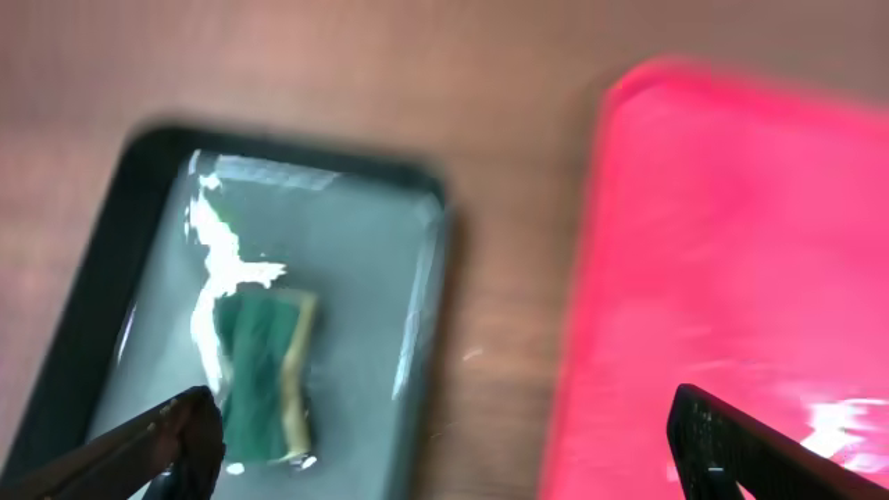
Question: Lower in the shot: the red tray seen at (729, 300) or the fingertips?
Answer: the fingertips

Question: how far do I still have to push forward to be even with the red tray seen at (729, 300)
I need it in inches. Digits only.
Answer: 7.0

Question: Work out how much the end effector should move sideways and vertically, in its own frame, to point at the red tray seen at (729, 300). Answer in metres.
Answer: right: 0.185; down: 0.084

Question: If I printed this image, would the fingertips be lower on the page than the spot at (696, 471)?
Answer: no

